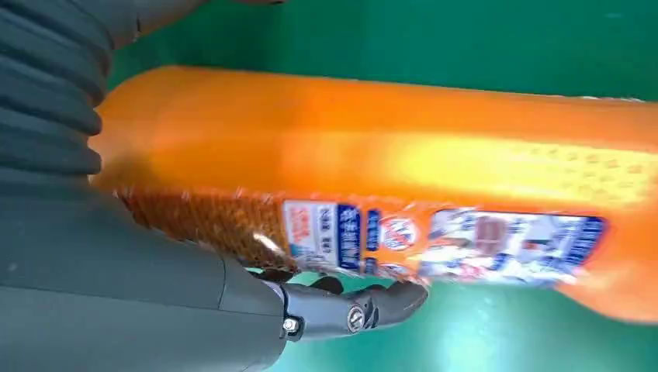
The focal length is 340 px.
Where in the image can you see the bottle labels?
[434,241]

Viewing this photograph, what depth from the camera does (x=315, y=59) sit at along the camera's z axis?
13.7 centimetres

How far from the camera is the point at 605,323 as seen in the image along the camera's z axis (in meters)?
0.198

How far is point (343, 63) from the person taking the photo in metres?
0.136

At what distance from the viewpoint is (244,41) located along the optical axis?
5.49 inches

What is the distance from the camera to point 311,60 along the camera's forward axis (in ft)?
0.454

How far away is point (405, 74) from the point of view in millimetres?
133

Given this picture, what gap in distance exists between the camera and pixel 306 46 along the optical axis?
0.443ft

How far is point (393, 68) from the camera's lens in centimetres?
13.3
